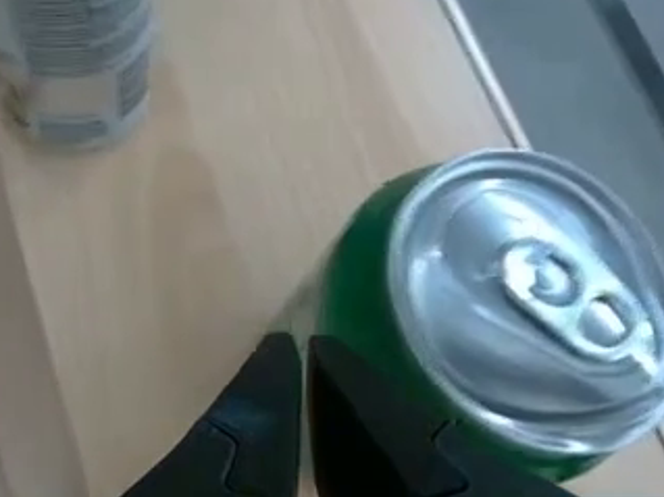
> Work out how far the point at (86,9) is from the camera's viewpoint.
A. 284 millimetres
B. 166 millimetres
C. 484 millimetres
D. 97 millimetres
B
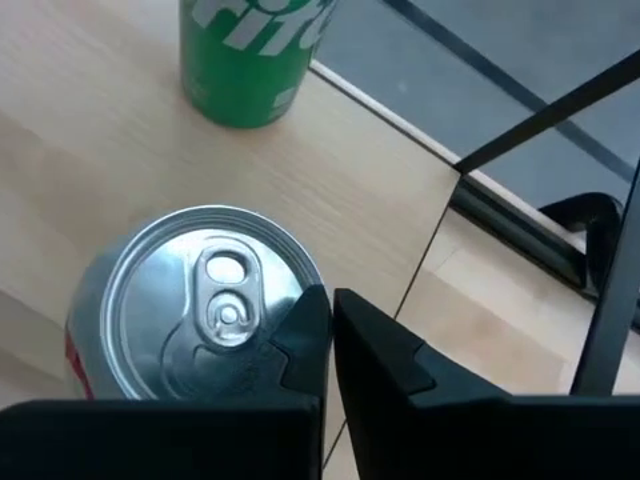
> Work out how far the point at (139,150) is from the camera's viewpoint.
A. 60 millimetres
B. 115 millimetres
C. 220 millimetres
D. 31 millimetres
C
